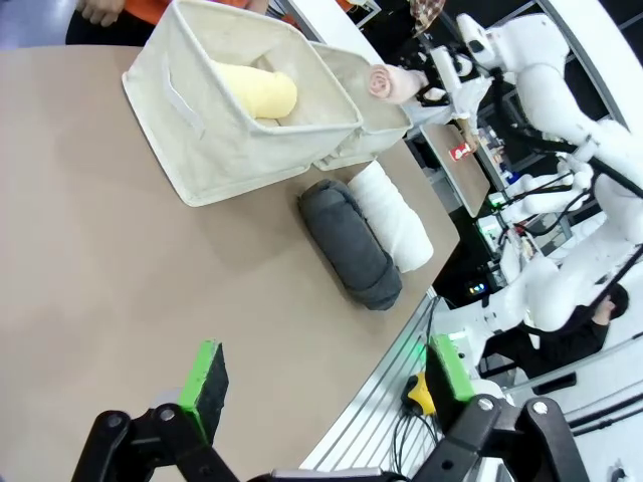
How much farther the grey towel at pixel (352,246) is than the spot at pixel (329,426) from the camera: 10 cm.
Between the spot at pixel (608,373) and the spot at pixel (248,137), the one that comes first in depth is the spot at pixel (248,137).
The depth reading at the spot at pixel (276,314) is 43 cm.
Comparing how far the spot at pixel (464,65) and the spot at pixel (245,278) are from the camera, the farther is the spot at pixel (464,65).
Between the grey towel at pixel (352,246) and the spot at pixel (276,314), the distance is 15 cm.
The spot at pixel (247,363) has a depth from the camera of 37 cm.
